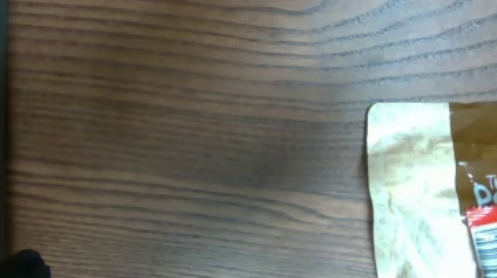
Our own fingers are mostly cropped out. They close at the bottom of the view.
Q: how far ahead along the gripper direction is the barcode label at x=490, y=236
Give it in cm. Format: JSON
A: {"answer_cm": 10.2}
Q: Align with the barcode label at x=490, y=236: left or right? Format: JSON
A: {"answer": "right"}
